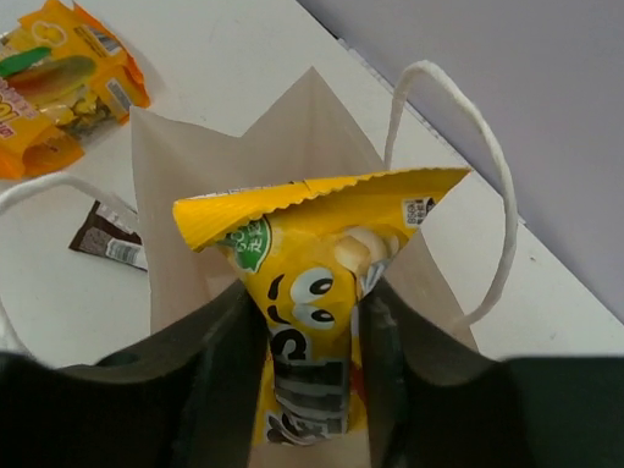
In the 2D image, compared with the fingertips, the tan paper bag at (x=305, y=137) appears higher.
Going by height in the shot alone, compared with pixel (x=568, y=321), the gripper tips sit higher.
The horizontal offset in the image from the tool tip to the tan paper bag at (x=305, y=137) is 1.0 cm left.
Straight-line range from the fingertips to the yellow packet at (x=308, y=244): 4.4 cm.
